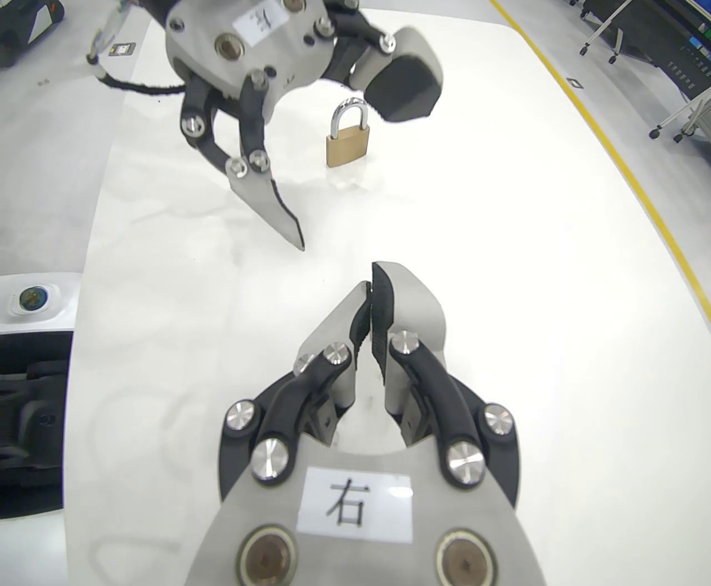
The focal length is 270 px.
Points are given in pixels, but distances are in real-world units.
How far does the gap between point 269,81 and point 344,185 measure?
14.7cm

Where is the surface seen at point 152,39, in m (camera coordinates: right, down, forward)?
(-0.286, -0.332, 0.328)

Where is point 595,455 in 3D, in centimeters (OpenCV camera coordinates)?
(17.6, 13.2, 18.3)

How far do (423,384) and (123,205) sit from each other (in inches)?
11.42

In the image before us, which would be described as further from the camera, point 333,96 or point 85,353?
point 333,96

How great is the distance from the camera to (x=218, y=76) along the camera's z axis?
0.106 meters

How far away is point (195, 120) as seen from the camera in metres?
0.110

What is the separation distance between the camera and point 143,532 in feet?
0.451

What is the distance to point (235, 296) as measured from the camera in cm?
20.2

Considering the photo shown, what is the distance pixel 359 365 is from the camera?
0.624 feet

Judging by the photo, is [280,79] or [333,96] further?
[333,96]

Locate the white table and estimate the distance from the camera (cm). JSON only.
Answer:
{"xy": [499, 278], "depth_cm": 23.5}

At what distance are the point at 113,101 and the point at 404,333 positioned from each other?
6.473 feet

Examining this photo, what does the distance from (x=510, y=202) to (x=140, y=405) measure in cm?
36.3

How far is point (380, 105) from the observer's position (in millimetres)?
173

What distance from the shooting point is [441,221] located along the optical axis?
0.254 metres

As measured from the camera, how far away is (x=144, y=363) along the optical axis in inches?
6.93

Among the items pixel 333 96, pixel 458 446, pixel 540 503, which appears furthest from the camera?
pixel 333 96
